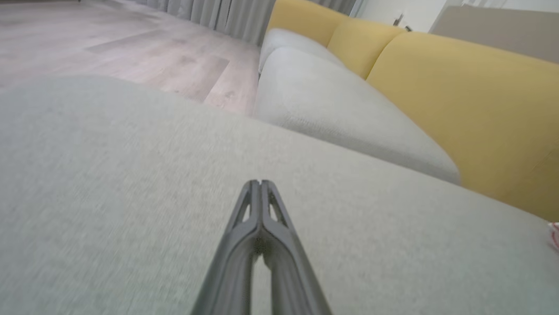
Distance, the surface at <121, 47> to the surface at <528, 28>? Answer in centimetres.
Roughly 204.7 cm in a straight line.
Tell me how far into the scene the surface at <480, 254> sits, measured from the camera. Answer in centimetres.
That's 28.5 cm.
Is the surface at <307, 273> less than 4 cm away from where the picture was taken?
No
